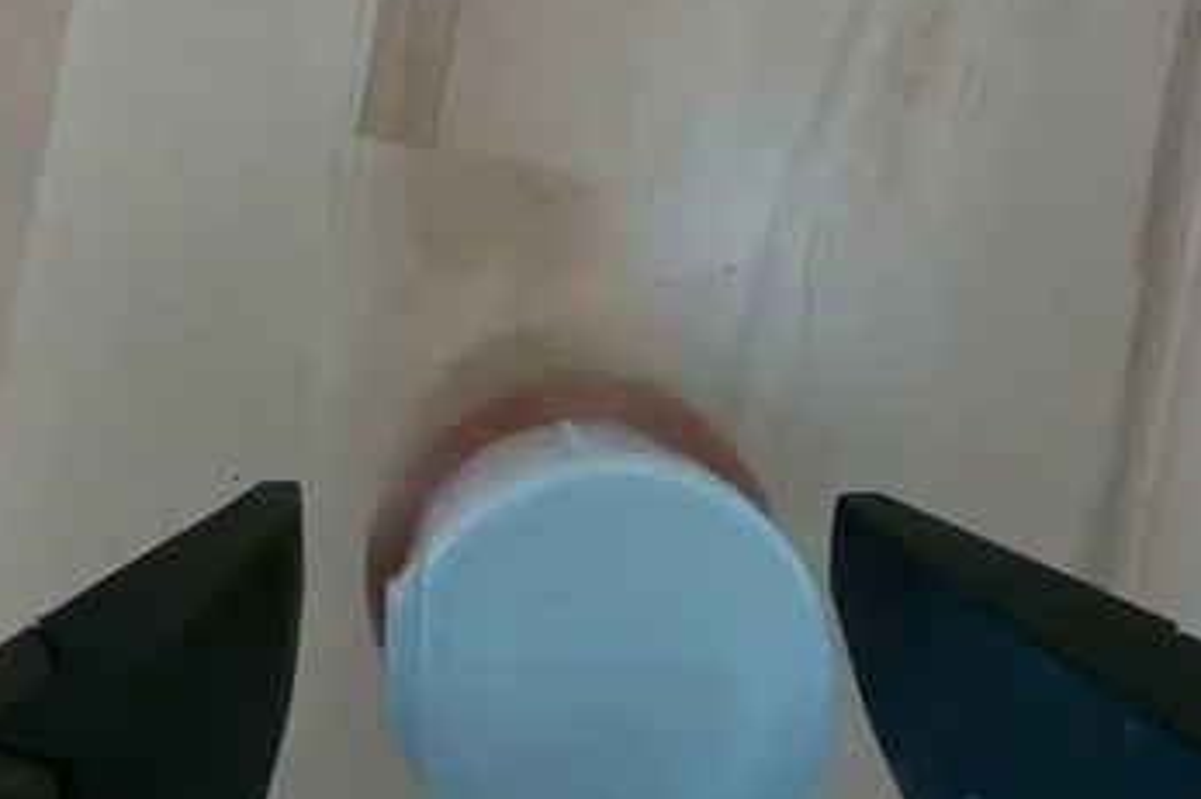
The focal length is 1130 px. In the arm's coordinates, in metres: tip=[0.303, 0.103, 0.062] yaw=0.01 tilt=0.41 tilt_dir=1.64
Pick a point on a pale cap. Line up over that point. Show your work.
Pale cap: at (607, 686)
Where the gripper would land: (573, 534)
Offset right in the image: about 0.000 m
Offset up in the image: about -0.003 m
Image right, in the arm's axes = (cos(yaw), sin(yaw)) = (cos(0.01), sin(0.01)) = (1.000, 0.010)
Image up, in the arm's axes = (-sin(yaw), cos(yaw)) = (-0.010, 1.000)
Move = offset right * image right + offset up * image up = 0.000 * (1.000, 0.010) + (-0.003) * (-0.010, 1.000) = (0.000, -0.003) m
Target = tip + move = (0.303, 0.103) + (0.000, -0.003) = (0.303, 0.100) m
Length of the move = sqrt(0.000^2 + (-0.003)^2) = 0.003 m
Lined up before moving (within 0.02 m)? 0.003 < 0.02, so yes
